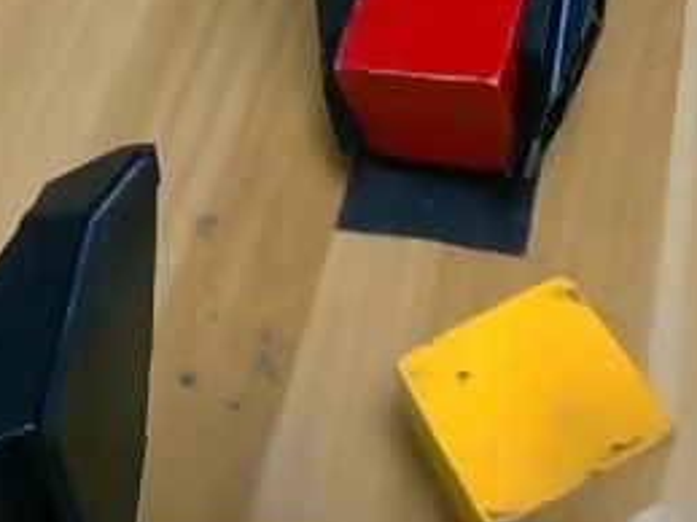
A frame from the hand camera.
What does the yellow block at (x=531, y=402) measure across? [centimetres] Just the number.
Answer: 4.4
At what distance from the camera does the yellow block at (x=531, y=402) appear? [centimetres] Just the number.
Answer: 20.7
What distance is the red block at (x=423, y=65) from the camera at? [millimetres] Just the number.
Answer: 250
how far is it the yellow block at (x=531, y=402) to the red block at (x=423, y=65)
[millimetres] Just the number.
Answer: 82
